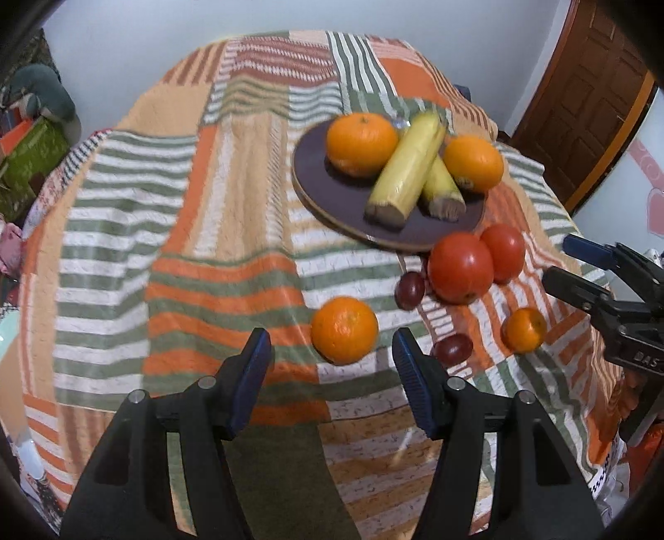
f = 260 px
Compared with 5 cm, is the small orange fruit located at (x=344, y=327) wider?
no
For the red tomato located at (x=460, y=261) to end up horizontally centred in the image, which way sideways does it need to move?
left
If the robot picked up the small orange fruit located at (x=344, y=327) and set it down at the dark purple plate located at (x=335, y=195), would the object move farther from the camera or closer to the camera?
farther
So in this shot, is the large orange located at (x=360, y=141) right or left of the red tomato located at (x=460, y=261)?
left
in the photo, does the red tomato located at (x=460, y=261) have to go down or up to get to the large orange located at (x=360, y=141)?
up
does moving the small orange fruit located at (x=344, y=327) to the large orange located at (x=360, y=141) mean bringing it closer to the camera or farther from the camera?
farther
